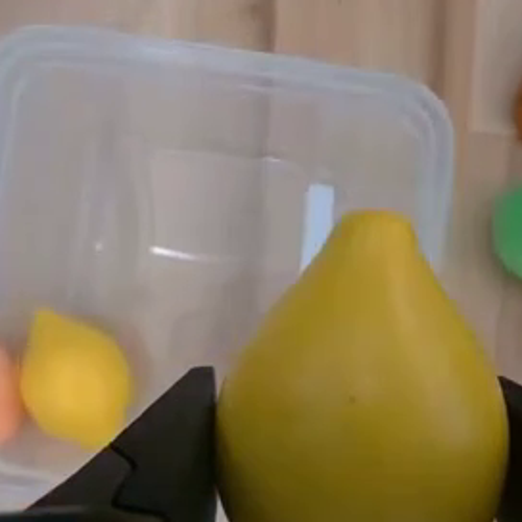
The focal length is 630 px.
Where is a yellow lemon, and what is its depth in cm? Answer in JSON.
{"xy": [361, 398], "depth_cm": 8.0}
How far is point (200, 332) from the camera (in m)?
0.285
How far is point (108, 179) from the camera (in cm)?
28.2
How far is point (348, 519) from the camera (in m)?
0.079
